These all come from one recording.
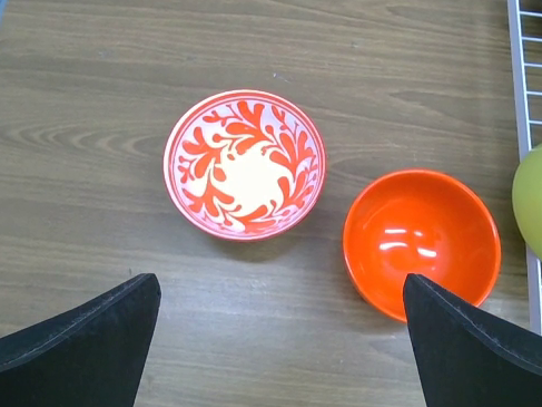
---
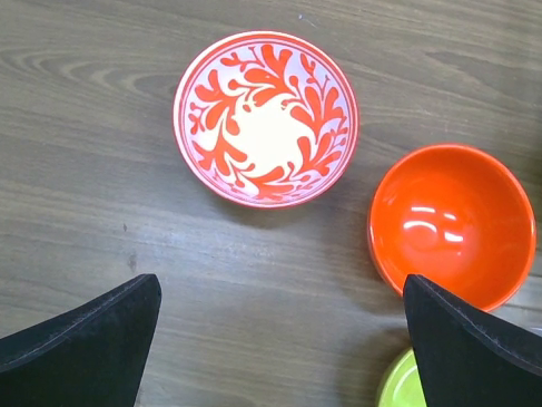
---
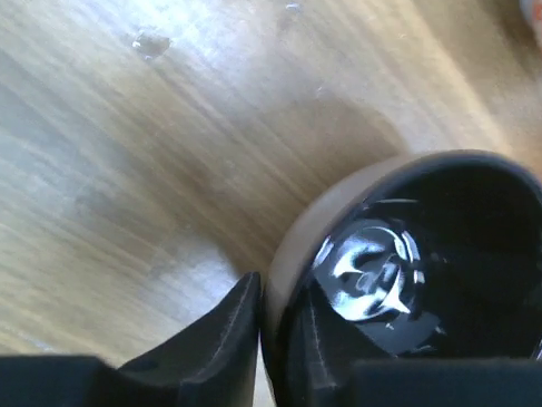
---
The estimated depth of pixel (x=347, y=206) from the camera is 0.106 m.
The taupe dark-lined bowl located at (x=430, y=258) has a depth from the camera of 0.173 m.
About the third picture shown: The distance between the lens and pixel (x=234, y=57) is 0.155 m.
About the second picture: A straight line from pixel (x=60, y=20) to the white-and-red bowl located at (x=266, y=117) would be 0.170 m long.
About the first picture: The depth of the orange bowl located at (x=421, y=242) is 0.325 m.
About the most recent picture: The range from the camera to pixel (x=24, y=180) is 0.148 m.
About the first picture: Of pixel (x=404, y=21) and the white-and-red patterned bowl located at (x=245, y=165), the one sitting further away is pixel (x=404, y=21).
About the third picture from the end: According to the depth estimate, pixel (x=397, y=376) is 0.320 m from the camera.
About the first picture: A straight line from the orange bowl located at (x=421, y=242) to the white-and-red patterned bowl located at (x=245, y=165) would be 0.151 m long.
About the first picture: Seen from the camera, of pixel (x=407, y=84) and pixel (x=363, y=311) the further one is pixel (x=407, y=84).
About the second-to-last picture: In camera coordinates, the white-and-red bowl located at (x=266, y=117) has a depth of 0.317 m.
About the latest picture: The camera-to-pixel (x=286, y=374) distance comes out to 0.109 m.
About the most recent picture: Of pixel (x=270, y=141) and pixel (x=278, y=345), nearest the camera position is pixel (x=278, y=345).
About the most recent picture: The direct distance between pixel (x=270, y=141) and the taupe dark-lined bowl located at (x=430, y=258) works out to 0.080 m.
